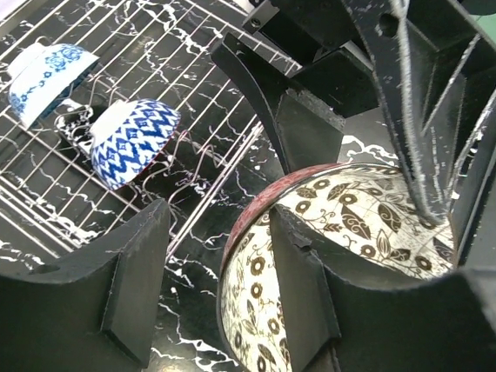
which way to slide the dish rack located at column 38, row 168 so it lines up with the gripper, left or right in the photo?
right

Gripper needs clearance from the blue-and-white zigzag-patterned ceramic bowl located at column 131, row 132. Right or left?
right

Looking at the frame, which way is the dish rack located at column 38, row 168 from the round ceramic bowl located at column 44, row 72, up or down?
down

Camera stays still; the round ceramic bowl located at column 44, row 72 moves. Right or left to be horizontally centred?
right

